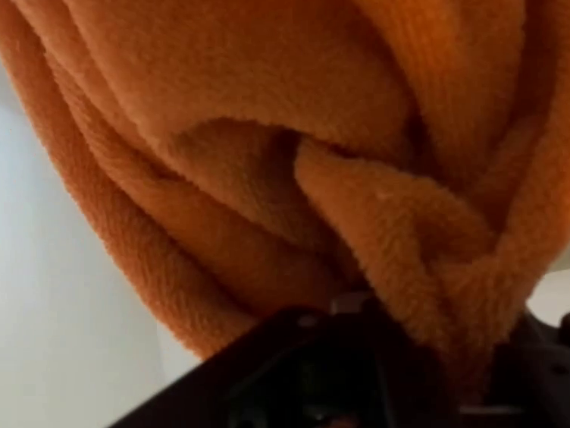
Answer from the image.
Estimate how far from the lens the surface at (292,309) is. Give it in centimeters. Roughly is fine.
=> Roughly 12 centimeters.
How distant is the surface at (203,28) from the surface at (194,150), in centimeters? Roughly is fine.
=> Estimated: 3 centimeters.
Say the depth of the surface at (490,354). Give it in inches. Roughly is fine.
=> The surface at (490,354) sits about 4 inches away.
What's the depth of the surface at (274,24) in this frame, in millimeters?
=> About 112 millimeters from the camera.
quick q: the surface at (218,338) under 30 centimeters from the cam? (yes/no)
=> yes
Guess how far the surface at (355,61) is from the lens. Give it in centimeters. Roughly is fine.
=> The surface at (355,61) sits about 12 centimeters away.
